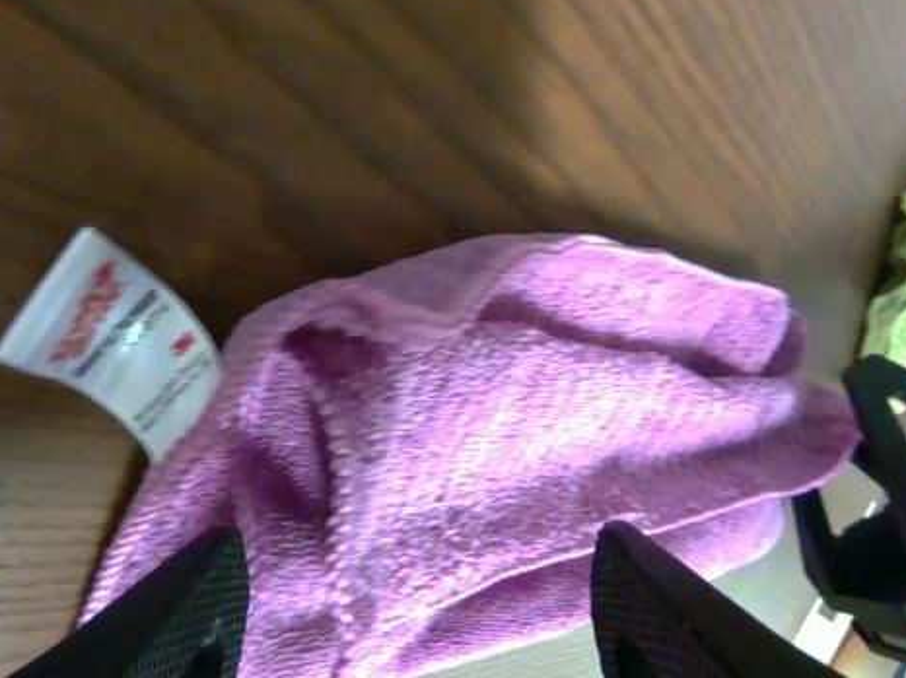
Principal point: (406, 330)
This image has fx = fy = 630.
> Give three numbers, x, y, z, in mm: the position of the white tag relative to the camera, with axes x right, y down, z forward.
(-48, 1, 100)
